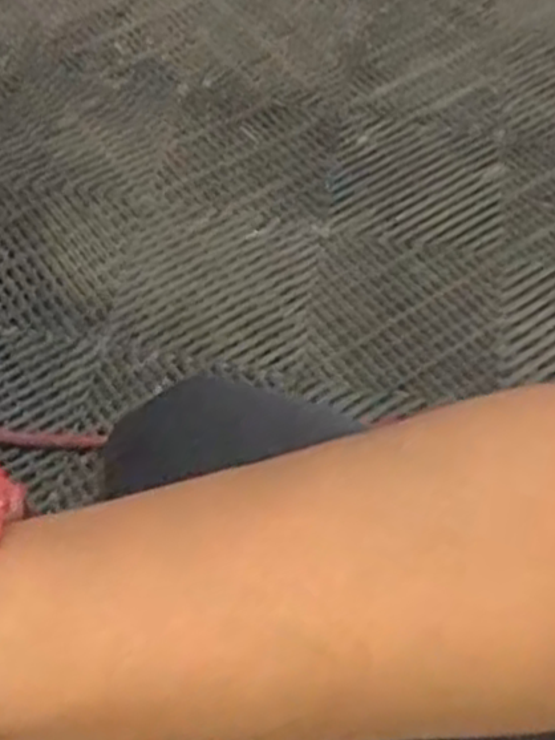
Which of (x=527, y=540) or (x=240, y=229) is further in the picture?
(x=240, y=229)

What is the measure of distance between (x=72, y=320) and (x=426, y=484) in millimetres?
771

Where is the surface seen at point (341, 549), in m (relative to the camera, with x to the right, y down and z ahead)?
(0.016, 0.044, 0.249)

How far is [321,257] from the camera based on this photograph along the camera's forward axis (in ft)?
3.48

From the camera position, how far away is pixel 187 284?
3.360ft

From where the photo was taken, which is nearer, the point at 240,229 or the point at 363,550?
the point at 363,550

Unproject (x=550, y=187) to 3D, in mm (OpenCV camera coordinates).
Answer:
(320, -215, 1139)

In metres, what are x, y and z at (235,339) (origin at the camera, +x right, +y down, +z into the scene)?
(-0.043, -0.032, 0.993)

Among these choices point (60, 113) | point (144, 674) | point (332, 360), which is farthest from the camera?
point (60, 113)

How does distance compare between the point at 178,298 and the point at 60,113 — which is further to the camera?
the point at 60,113

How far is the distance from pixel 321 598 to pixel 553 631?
0.196 ft

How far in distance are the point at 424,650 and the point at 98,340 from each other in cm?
75.9

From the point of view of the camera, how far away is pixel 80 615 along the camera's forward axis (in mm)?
233

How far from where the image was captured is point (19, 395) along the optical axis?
0.93m

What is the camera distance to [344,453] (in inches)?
10.75

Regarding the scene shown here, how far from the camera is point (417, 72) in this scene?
1251mm

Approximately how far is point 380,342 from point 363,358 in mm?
28

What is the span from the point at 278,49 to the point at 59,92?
0.947ft

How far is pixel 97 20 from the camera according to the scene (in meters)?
1.25

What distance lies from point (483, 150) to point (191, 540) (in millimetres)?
992

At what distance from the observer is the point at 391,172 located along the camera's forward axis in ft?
3.71

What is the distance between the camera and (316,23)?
1.26 m

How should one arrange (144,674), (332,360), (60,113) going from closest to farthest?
1. (144,674)
2. (332,360)
3. (60,113)
